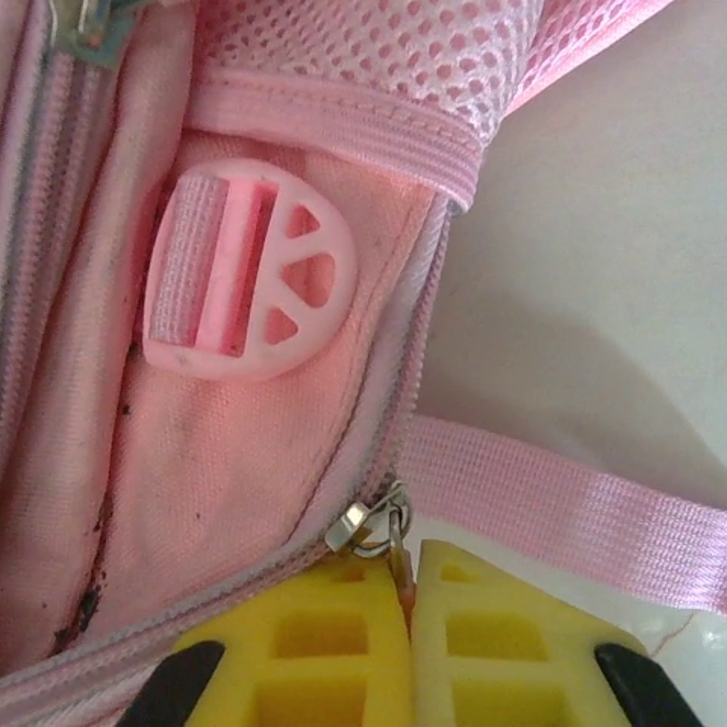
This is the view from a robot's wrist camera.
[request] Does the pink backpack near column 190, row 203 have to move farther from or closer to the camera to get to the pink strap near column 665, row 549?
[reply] farther
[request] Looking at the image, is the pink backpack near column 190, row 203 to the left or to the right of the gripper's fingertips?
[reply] left
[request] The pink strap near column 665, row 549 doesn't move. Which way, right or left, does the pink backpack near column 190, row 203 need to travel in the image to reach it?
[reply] right
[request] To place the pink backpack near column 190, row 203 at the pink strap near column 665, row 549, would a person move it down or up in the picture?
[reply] down
